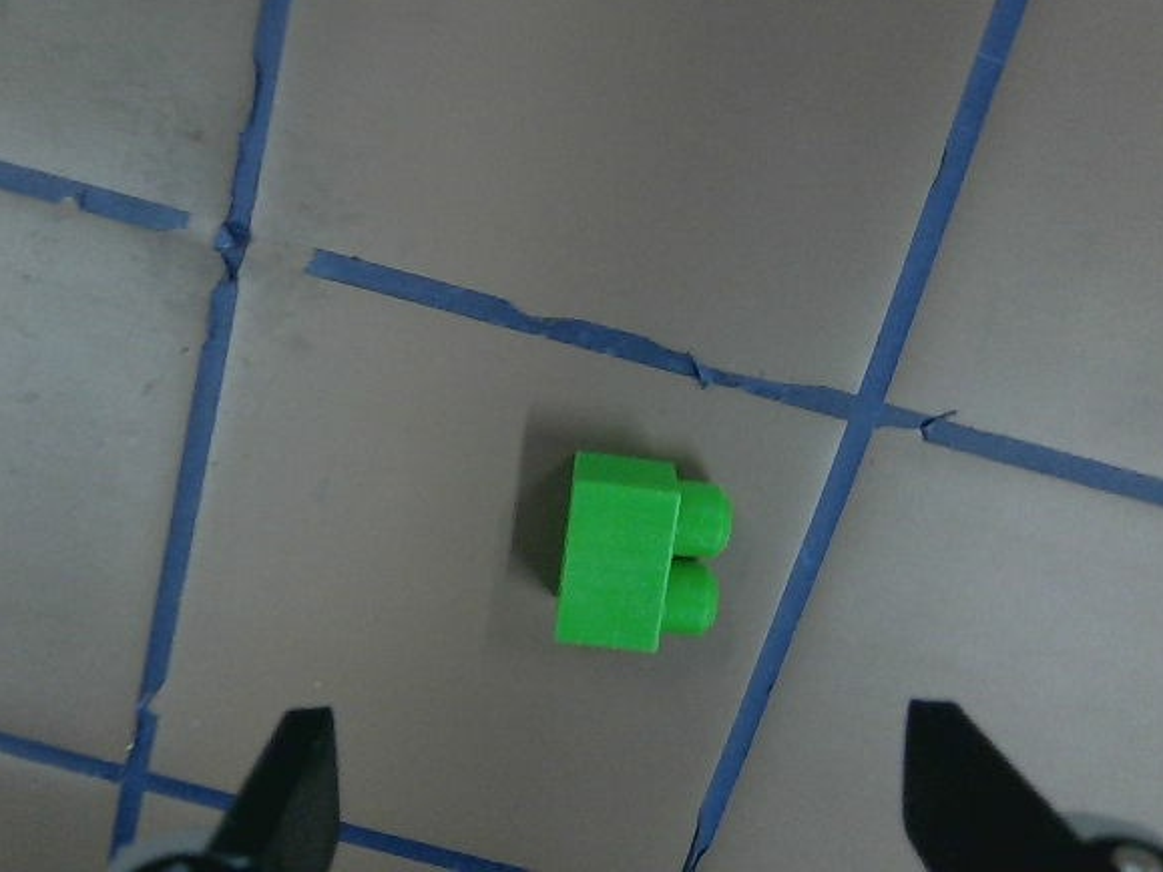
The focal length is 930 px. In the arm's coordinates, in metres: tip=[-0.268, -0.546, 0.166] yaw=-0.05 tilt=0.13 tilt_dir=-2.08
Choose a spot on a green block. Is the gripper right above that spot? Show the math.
Green block: at (643, 525)
Going straight down, the gripper lands at: (607, 432)
Offset right in the picture ~ 0.012 m
Offset up in the picture ~ -0.024 m
Picture right, in the arm's axes = (cos(yaw), sin(yaw)) = (cos(-0.05), sin(-0.05)) = (0.999, -0.050)
Picture up, in the arm's axes = (-sin(yaw), cos(yaw)) = (0.050, 0.999)
Move = offset right * picture right + offset up * picture up = 0.012 * (0.999, -0.050) + (-0.024) * (0.050, 0.999) = (0.011, -0.025) m
Target = tip + move = (-0.268, -0.546) + (0.011, -0.025) = (-0.257, -0.571) m
Distance to move = sqrt(0.011**2 + (-0.025)**2) = 0.027 m
Lined up (within 0.02 m)? 0.027 >= 0.02, so no
